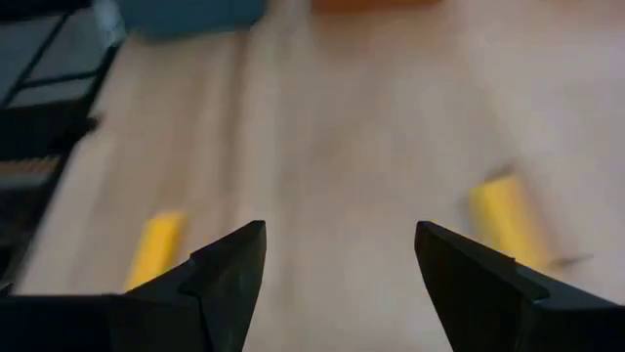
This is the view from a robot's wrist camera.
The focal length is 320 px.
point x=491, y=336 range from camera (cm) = 6.8
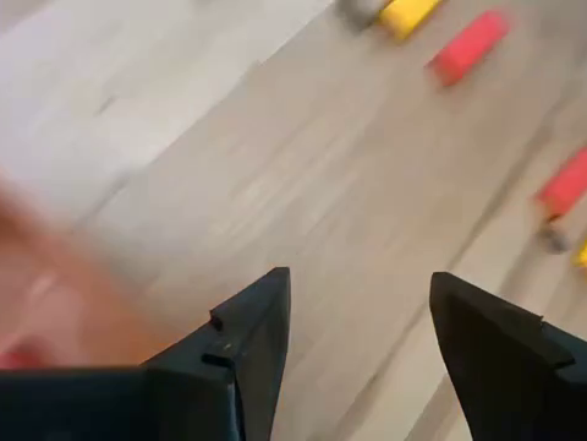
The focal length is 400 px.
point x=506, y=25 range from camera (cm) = 34.5
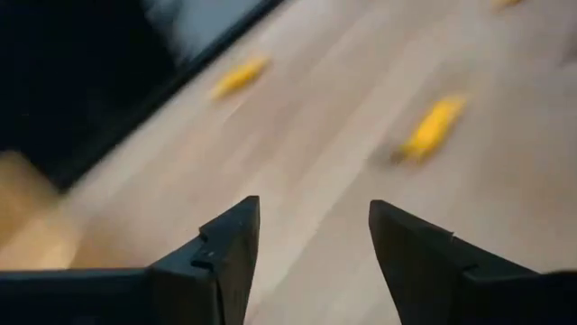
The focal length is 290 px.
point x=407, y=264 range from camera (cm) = 8.1
